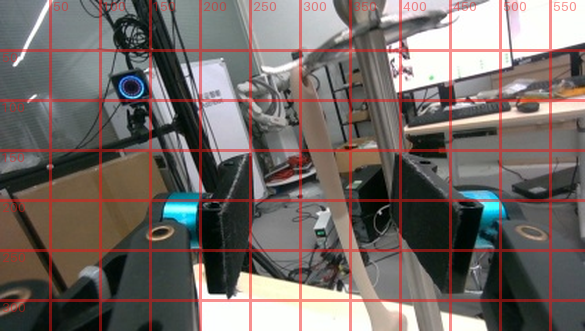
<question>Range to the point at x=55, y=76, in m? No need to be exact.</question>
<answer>2.3</answer>
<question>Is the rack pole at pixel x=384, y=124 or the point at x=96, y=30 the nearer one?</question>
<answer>rack pole at pixel x=384, y=124</answer>
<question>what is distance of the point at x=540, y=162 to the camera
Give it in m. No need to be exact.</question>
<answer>2.0</answer>
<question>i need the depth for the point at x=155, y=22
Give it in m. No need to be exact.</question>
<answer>1.3</answer>
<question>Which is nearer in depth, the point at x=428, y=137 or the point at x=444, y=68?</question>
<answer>point at x=444, y=68</answer>
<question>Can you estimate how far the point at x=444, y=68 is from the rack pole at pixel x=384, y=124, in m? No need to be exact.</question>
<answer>1.6</answer>
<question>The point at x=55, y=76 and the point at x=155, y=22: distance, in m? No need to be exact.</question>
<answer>1.5</answer>
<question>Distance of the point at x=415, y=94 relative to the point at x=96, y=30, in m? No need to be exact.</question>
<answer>2.8</answer>
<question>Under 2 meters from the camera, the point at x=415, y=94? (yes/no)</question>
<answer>No</answer>
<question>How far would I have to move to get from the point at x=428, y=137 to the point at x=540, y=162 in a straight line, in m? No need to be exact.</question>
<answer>0.9</answer>
